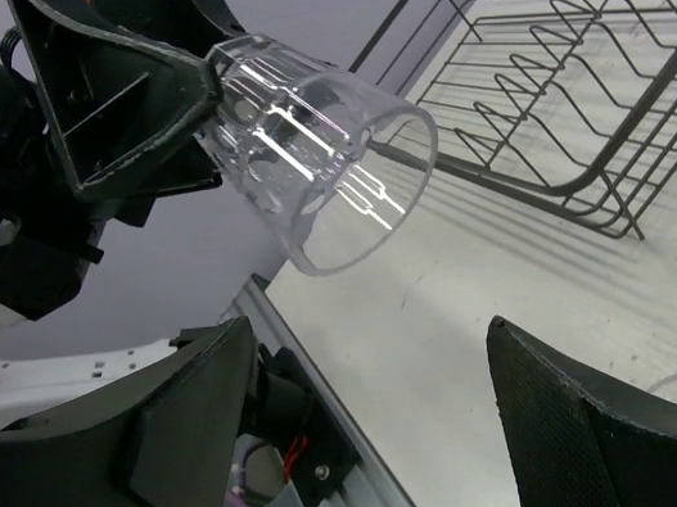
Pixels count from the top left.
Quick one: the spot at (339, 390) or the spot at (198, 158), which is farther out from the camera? spot at (339, 390)
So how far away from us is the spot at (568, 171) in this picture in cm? 44
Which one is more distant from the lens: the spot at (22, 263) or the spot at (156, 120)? spot at (22, 263)
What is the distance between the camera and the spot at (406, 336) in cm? 48
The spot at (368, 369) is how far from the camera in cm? 50
